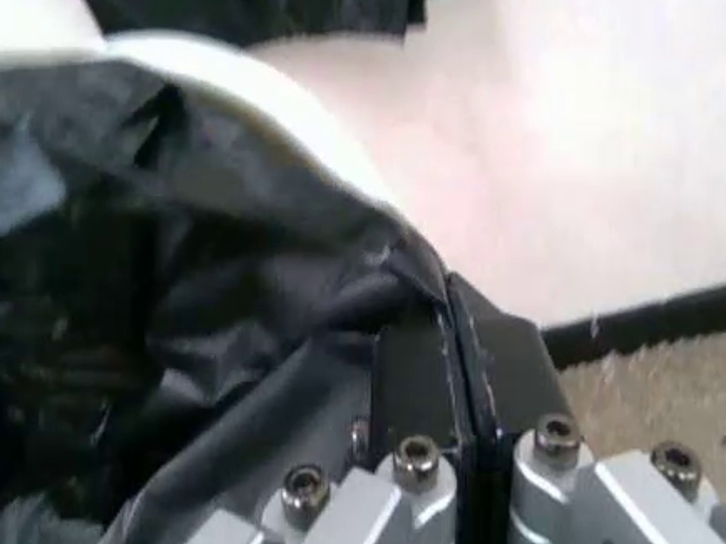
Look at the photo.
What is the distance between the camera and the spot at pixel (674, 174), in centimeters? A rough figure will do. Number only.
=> 51
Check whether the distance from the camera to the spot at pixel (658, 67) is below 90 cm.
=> Yes.
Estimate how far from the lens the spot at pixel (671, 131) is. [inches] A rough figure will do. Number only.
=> 19
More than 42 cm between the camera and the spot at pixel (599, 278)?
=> Yes.
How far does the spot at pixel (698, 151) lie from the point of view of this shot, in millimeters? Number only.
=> 499
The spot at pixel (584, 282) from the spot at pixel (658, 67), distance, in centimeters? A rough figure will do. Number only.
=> 19
